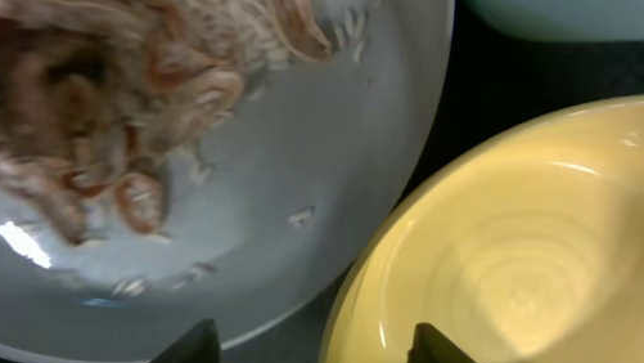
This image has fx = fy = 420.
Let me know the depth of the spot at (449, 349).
78 mm
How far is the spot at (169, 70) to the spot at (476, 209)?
95 mm
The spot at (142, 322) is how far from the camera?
127 mm
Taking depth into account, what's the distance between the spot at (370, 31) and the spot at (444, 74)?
24 mm
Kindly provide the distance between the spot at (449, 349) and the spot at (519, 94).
77 mm
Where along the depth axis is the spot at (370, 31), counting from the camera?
116 mm
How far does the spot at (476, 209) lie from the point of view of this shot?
123 mm
